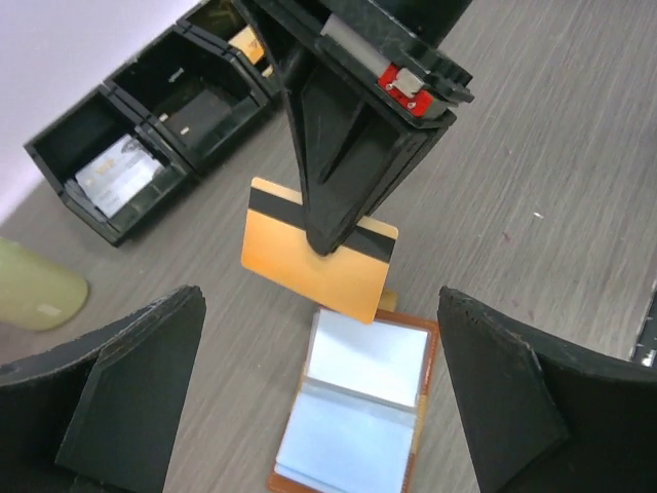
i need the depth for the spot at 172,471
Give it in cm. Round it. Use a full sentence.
Along the camera's viewing axis, the spot at 172,471 is 33 centimetres out.
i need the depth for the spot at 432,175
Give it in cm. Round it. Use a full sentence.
Along the camera's viewing axis, the spot at 432,175 is 40 centimetres out.
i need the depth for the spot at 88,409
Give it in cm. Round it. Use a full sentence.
Along the camera's viewing axis, the spot at 88,409 is 8 centimetres out.
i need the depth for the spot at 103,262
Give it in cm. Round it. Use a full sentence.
Along the camera's viewing axis, the spot at 103,262 is 46 centimetres out.
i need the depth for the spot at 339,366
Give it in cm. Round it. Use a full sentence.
Along the camera's viewing axis, the spot at 339,366 is 32 centimetres out.
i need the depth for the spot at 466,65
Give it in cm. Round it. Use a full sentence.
Along the camera's viewing axis, the spot at 466,65 is 46 centimetres out.
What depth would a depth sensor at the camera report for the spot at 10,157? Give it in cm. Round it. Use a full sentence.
The camera's distance to the spot at 10,157 comes out to 56 centimetres.
